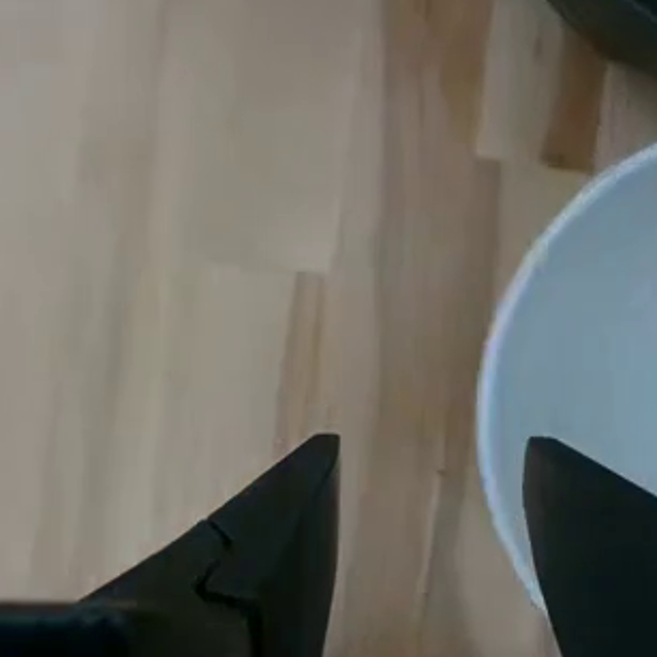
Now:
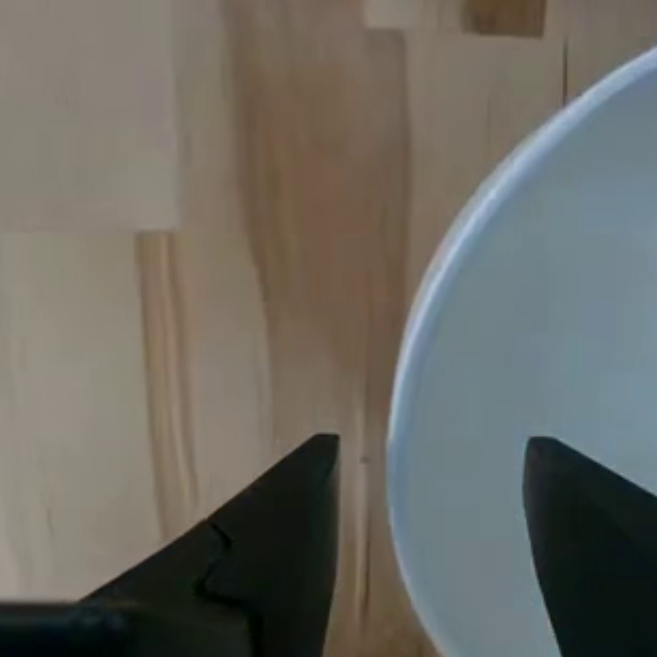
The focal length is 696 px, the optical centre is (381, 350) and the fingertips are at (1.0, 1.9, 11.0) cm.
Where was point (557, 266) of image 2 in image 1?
[602, 318]
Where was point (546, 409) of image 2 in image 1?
[591, 430]
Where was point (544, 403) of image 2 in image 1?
[590, 425]
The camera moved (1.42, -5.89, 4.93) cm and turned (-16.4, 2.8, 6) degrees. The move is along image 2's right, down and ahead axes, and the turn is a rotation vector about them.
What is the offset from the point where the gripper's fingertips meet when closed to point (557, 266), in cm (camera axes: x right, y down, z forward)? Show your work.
Match in image 1: (602, 318)
Lens distortion: small
Corrected for the turn = (602, 318) rotated by (16.4, -2.8, -6) degrees = (562, 89)
Disparity in y = 89 − 266 = -177 px
Pixels from centre = 89 − 350 = -261 px
Depth = (focal length × move down − pixels from centre × move ahead) ÷ disparity = (696 × (-5.89) − (-261) × 4.93) ÷ (-177) = (-4099.44 − (-1286.73)) ÷ (-177) = -2812.71 ÷ (-177) = 15.9 cm
Right of the camera = (x − centre x) × depth ÷ focal length = (557 − 381) × 15.9 ÷ 696 = 4.0 cm
Down from the camera = (y − centre y) × depth ÷ focal length = (266 − 350) × 15.9 ÷ 696 = -1.9 cm
From the fingertips = (right, down, depth) − fingertips = (4.0, -1.9, 15.9) − (1.0, 1.9, 11.0) = (3.0, -3.8, 4.9) cm
If I closed now, would that point be between the fingertips? no
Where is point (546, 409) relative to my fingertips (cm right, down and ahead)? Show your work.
Match in image 1: (591, 430)
Lens distortion: small
Corrected for the turn = (591, 430) rotated by (16.4, -2.8, -6) degrees = (553, 209)
Disparity in y = 209 − 409 = -200 px
Pixels from centre = 209 − 350 = -141 px
Depth = (focal length × move down − pixels from centre × move ahead) ÷ disparity = (696 × (-5.89) − (-141) × 4.93) ÷ (-200) = (-4099.44 − (-695.13)) ÷ (-200) = -3404.31 ÷ (-200) = 17.0 cm
Right of the camera = (x − centre x) × depth ÷ focal length = (546 − 381) × 17.0 ÷ 696 = 4.0 cm
Down from the camera = (y − centre y) × depth ÷ focal length = (409 − 350) × 17.0 ÷ 696 = 1.4 cm
From the fingertips = (right, down, depth) − fingertips = (4.0, 1.4, 17.0) − (1.0, 1.9, 11.0) = (3.0, -0.5, 6.0) cm
If I closed now, would that point be between the fingertips? no
